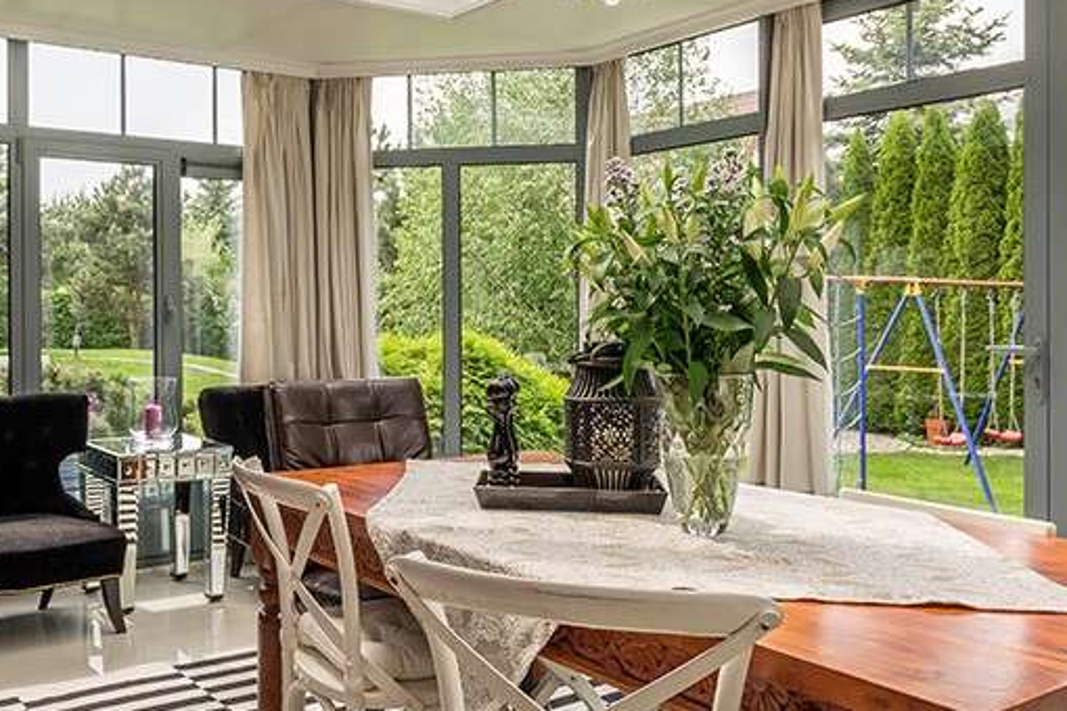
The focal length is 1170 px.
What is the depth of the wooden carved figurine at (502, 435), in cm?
282.2
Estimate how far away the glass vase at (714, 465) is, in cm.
220.1
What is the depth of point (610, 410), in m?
2.547
